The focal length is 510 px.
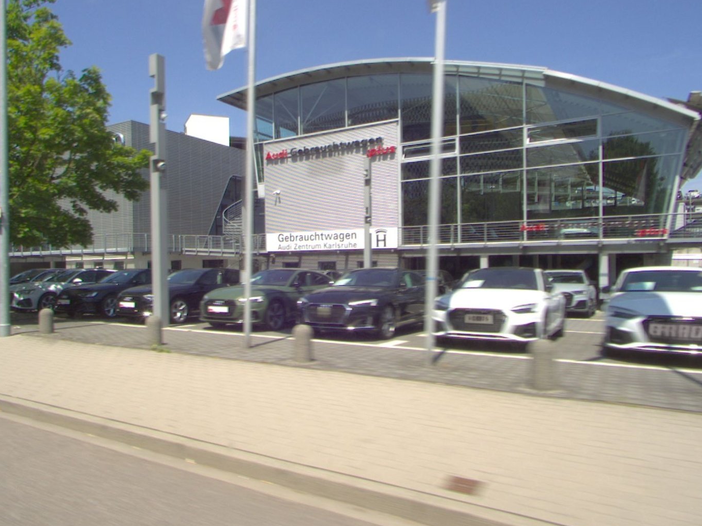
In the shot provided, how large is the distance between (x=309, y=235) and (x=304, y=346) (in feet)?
70.1

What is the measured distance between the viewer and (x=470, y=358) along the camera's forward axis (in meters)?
7.61

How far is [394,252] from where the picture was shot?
25713mm

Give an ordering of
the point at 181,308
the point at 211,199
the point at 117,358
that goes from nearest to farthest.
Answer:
the point at 117,358
the point at 181,308
the point at 211,199

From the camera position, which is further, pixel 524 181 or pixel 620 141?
pixel 620 141

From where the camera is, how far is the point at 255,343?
28.4 ft

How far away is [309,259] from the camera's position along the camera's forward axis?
29.2 metres

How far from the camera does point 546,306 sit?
8464 millimetres

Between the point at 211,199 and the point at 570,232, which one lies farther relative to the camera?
the point at 211,199

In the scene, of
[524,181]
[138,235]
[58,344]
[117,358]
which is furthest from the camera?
[138,235]

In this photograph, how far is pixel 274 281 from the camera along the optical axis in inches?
471

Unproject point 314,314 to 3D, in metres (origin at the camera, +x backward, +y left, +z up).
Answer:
(-9.49, 0.69, -0.93)

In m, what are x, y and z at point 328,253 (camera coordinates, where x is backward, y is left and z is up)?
(-28.57, 1.30, 0.53)

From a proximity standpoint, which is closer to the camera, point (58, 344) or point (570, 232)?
point (58, 344)

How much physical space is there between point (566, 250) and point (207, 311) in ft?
57.5

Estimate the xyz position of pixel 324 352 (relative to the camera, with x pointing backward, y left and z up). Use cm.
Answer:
(-781, 42, -133)

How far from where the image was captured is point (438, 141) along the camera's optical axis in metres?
6.59

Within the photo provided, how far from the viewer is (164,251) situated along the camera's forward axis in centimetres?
1114

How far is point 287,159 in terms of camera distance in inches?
1173

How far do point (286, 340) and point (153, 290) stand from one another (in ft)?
12.5

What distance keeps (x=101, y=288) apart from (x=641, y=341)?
40.9 ft

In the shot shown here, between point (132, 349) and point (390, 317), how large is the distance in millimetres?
4692

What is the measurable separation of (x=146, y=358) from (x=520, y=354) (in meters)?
5.69
